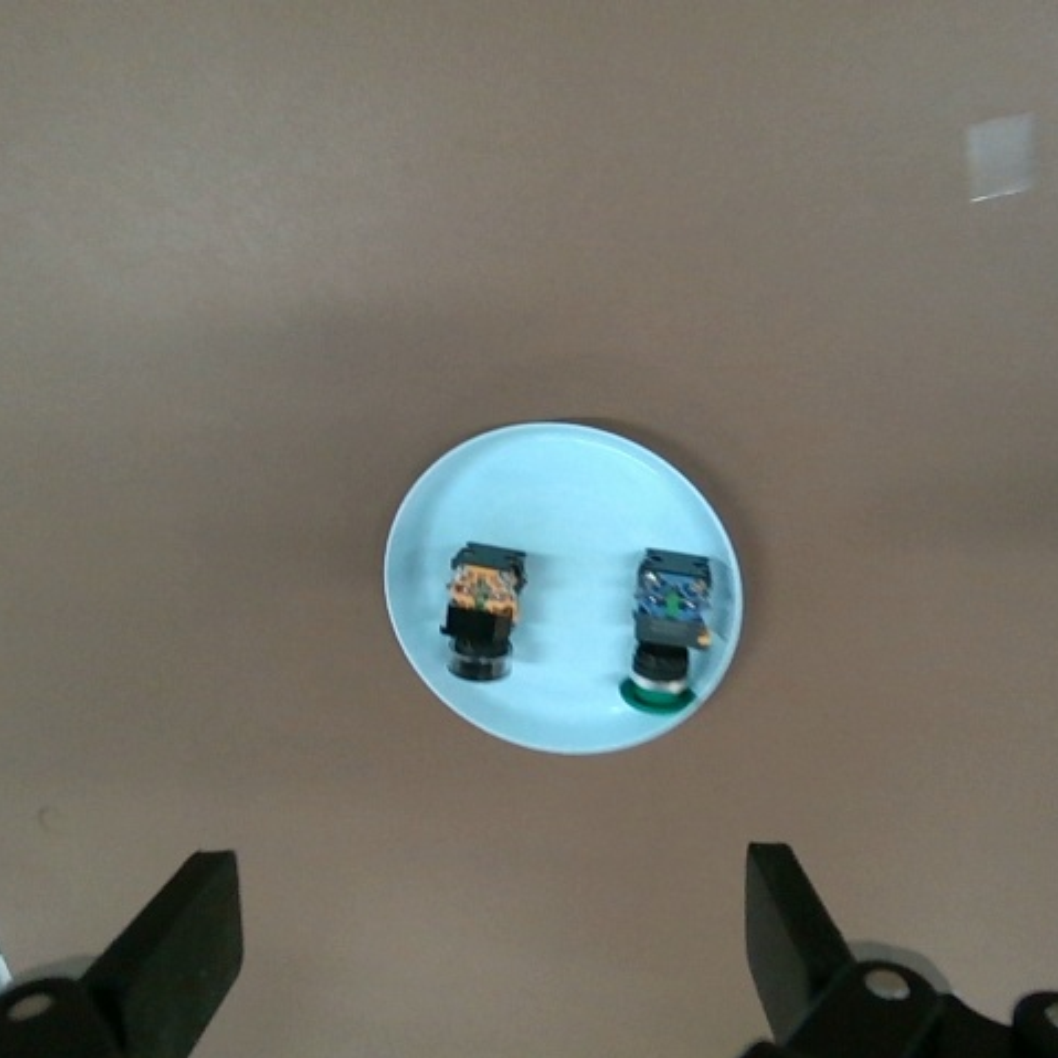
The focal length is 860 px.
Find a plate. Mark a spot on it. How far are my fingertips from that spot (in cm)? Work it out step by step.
Where the fingertips would meet: at (498, 863), depth ≈ 16.4 cm
Plate: at (564, 473), depth ≈ 43.0 cm
Forward = object depth - fingertip depth = 43.0 - 16.4 = 26.6 cm
Right of the fingertips ≈ 1.6 cm
Down from the fingertips ≈ -9.5 cm
Total distance = √(forward² + right² + down²) = √(26.6² + 1.6² + (-9.5)²) = 28.3 cm
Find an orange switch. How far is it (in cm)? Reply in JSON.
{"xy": [482, 612], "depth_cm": 43.5}
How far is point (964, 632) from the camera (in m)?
0.423
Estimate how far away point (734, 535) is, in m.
0.428
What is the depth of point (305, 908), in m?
0.576
